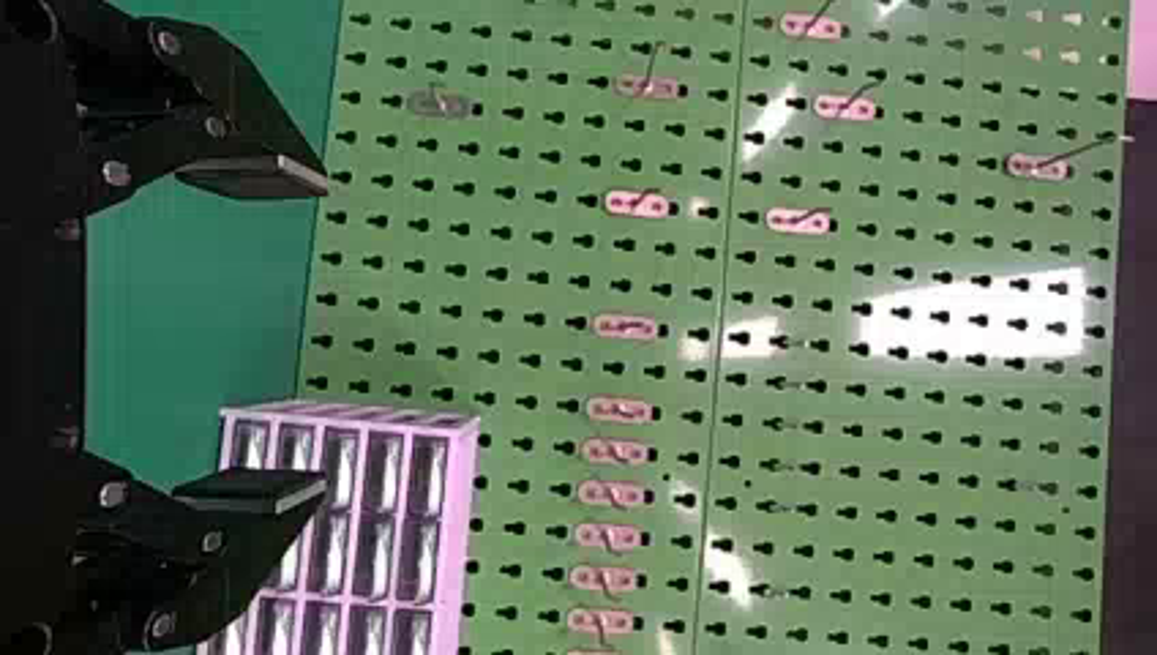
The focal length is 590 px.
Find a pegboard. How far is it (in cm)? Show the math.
Pixel: (869, 369)
Edges: (309, 327), (1111, 327)
Size in the image = 1111 - 309 = 802 px
Physical size ≈ 98.7 cm
Distance = focal length · physical size / size in the image = 590 · 98.7 / 802 = 72.6 cm
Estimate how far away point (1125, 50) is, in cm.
75.4
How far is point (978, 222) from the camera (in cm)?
73.0
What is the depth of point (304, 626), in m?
0.53
